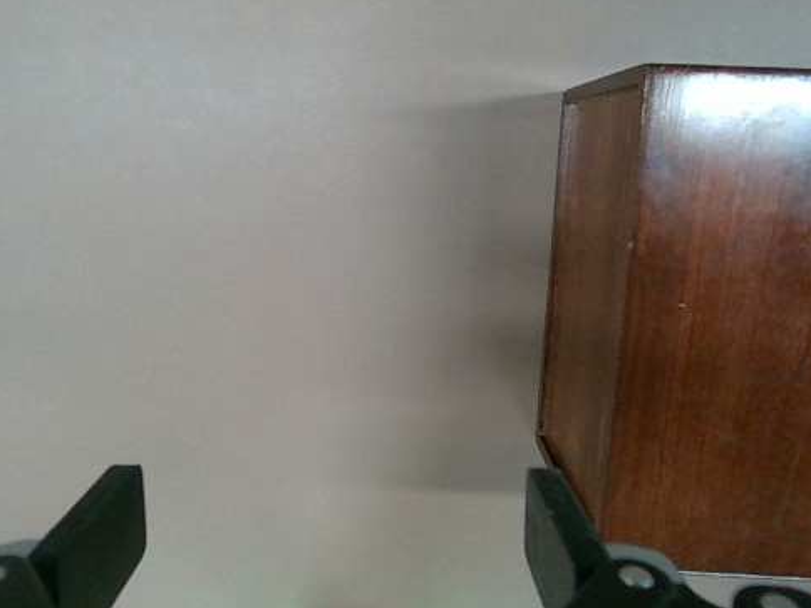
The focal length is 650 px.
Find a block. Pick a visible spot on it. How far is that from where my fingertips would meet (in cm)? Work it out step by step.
Where the fingertips would meet: at (334, 502), depth: about 16.4 cm
Block: at (723, 409), depth: about 42.9 cm
Forward = object depth - fingertip depth = 42.9 - 16.4 = 26.5 cm
Right of the fingertips: about 24.2 cm
Down from the fingertips: about 3.9 cm
Straight-line distance = sqrt(forward^2 + right^2 + down^2) = sqrt(26.5^2 + 24.2^2 + 3.9^2) = 36.1 cm
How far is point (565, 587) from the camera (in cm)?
12.0
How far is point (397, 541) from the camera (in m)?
0.686
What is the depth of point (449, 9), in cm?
59.7
